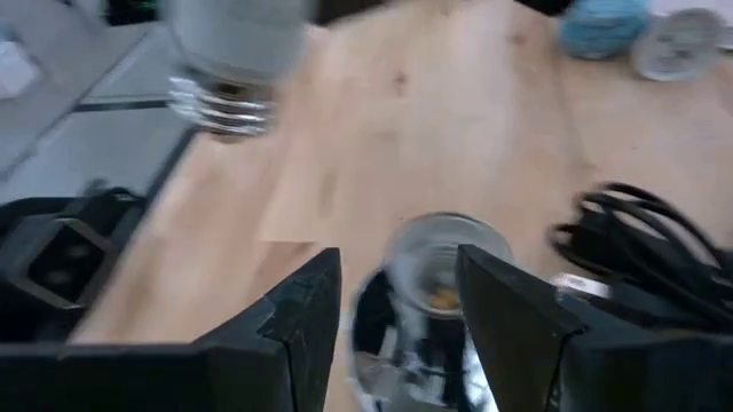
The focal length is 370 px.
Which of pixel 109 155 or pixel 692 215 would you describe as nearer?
pixel 692 215

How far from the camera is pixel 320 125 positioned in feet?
0.990

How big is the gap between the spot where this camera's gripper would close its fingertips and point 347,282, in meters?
0.104

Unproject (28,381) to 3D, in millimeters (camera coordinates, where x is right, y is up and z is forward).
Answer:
(-32, -16, 35)

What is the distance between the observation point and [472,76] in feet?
1.014

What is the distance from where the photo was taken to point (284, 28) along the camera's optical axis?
93 millimetres

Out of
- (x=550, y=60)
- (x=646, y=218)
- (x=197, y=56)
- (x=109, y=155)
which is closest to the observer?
(x=197, y=56)

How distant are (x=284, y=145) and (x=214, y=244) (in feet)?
0.311

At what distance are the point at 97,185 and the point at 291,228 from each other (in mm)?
145

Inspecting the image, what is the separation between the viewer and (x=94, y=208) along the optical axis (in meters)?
0.242

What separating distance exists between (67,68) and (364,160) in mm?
2613

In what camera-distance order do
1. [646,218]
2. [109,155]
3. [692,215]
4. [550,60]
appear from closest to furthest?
[646,218], [692,215], [550,60], [109,155]

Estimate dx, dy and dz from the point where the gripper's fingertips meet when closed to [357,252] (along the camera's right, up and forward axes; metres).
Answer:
(-0.016, -0.009, 0.110)

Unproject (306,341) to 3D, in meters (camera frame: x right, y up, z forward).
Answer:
(-0.011, -0.025, 0.069)

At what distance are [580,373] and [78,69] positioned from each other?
107.01 inches

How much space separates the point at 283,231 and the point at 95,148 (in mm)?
1716

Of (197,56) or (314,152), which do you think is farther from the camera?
(314,152)

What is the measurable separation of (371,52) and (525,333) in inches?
13.38

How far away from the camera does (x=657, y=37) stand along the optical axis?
256mm

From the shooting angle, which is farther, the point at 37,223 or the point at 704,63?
the point at 704,63

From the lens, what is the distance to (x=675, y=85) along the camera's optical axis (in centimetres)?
26.2

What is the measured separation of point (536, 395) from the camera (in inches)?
2.63

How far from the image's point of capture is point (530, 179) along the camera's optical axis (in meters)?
0.231

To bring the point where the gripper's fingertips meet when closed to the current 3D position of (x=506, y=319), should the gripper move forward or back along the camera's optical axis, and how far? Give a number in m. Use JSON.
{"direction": "back", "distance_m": 0.033}

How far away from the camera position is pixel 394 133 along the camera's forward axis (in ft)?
0.917

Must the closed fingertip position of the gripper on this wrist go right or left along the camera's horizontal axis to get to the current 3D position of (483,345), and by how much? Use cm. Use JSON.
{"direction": "right", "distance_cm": 1.7}

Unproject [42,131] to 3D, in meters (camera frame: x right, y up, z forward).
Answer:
(-1.501, 0.348, 1.708)
